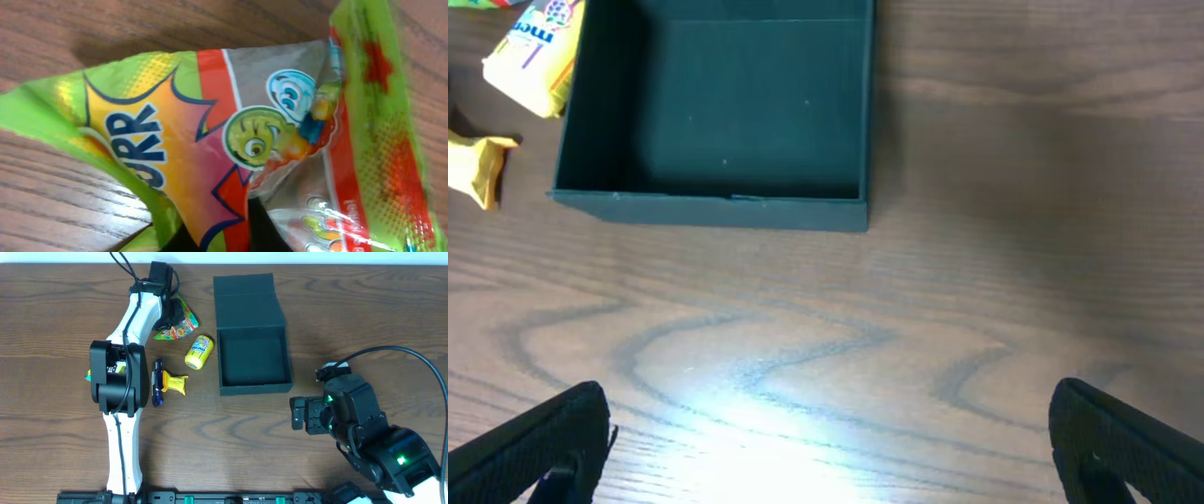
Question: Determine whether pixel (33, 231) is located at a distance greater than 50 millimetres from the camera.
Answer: Yes.

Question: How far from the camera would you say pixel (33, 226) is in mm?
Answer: 95 millimetres.

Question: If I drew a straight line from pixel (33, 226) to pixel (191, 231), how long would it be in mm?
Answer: 80 millimetres.

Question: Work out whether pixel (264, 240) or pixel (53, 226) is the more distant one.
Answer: Pixel (53, 226).

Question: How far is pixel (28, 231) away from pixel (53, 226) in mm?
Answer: 10 millimetres.

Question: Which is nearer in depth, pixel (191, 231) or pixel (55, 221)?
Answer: Pixel (191, 231).

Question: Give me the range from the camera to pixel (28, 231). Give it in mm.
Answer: 96 millimetres.

